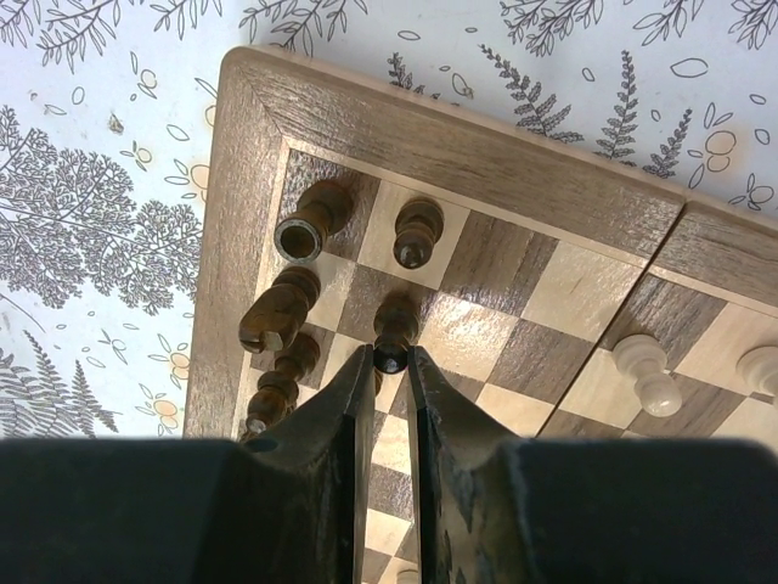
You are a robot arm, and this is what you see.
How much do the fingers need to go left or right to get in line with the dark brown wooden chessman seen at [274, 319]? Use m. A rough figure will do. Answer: Something like 0.03 meters left.
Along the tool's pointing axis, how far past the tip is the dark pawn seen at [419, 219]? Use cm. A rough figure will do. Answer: Still 3 centimeters.
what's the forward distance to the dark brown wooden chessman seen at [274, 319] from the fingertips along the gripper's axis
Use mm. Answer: 6 millimeters along the approach axis.
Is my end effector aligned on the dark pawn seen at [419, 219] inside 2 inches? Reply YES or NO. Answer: YES
